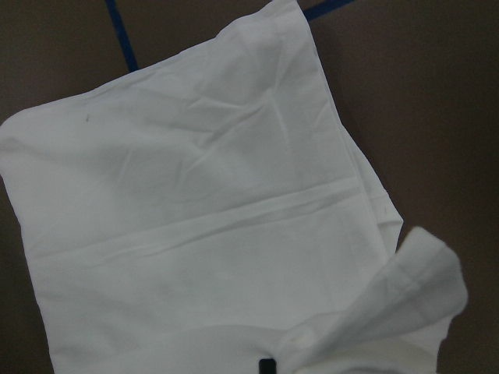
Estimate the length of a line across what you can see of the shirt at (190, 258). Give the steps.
Actual size ≈ 34.3 cm
Endpoints: (44, 323), (377, 176)
Size in pixels = √((377 - 44)² + (323 - 176)²) = 364 px
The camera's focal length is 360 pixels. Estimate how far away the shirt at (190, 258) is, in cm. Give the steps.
Depth = focal length × actual size / size in pixels = 360 × 34.3 / 364 = 33.9 cm
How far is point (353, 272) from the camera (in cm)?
29.1
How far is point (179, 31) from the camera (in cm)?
32.1
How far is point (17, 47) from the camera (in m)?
0.359
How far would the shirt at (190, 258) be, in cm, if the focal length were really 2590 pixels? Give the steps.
Depth = focal length × actual size / size in pixels = 2590 × 34.3 / 364 = 244.1 cm
